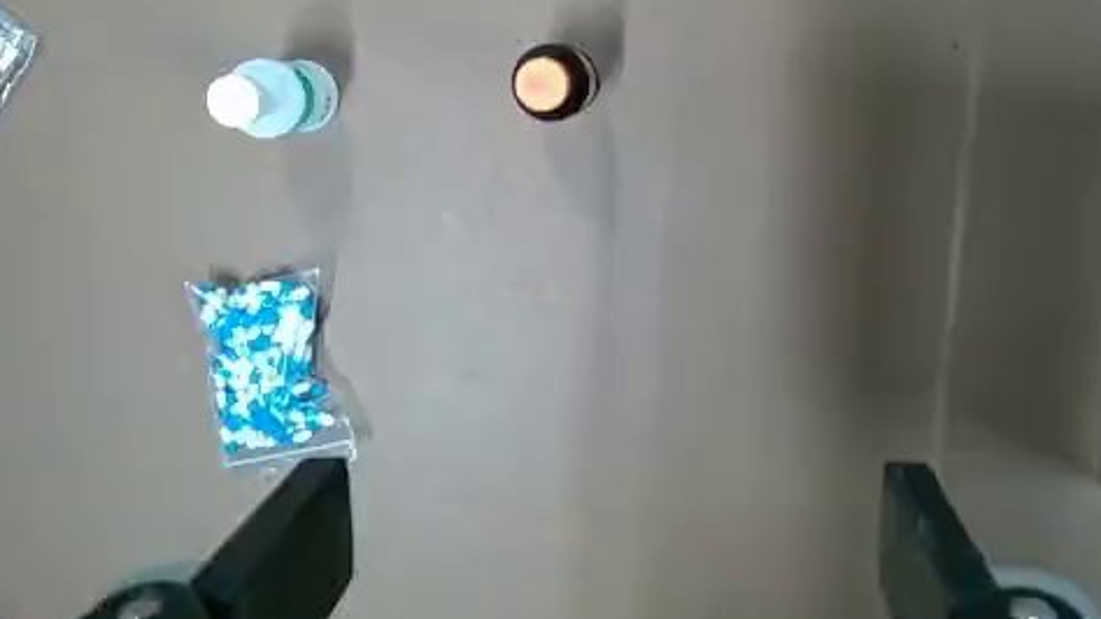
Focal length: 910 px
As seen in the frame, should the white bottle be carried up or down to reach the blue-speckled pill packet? down
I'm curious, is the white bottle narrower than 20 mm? no
